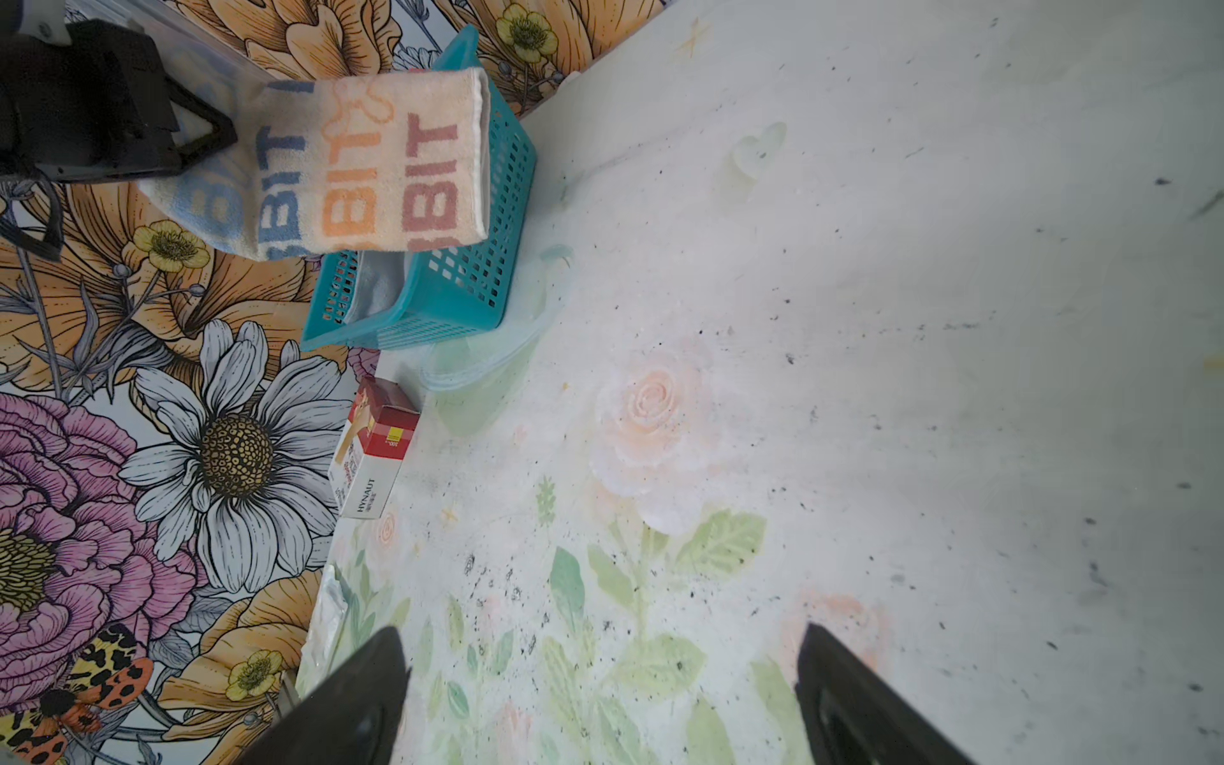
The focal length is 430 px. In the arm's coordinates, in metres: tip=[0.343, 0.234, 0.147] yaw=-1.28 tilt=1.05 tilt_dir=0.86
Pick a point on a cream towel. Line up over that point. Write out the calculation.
Cream towel: pixel (354, 166)
Spot straight below the gripper: (809, 611)
Gap right in the picture ≈ -0.217 m
Gap up in the picture ≈ 0.277 m
Picture right, in the arm's axes = (cos(yaw), sin(yaw)) = (cos(-1.28), sin(-1.28)) = (0.287, -0.958)
Picture up, in the arm's axes = (-sin(yaw), cos(yaw)) = (0.958, 0.287)
Move = gap right * picture right + gap up * picture up = -0.217 * (0.287, -0.958) + 0.277 * (0.958, 0.287) = (0.203, 0.287) m
New position = tip + move = (0.343, 0.234) + (0.203, 0.287) = (0.546, 0.521) m
Length of the move = sqrt(0.203^2 + 0.287^2) = 0.352 m
Already lined up (within 0.02 m)? 0.352 >= 0.02, so no
